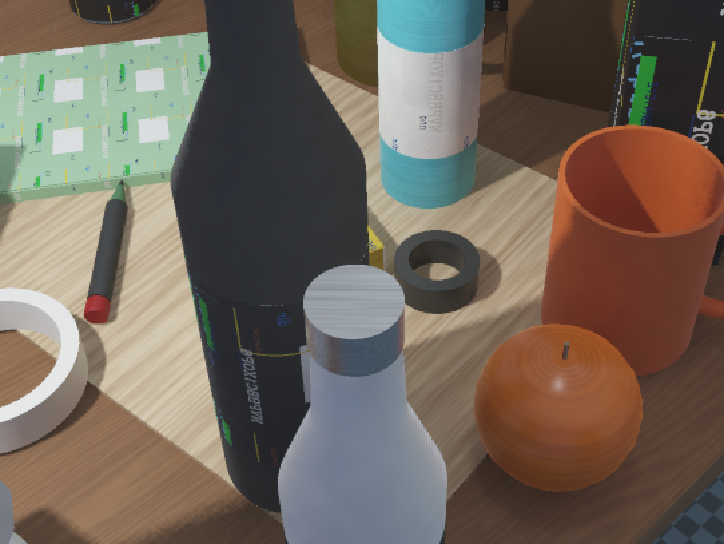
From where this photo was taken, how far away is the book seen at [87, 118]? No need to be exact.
29 inches

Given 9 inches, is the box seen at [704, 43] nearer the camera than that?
no

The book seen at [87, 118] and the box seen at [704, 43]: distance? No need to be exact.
16 inches

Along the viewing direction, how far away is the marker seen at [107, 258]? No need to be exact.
26 inches

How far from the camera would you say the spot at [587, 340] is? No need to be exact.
21 inches

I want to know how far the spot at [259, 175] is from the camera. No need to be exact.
16 inches

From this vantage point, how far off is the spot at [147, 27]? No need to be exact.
33 inches

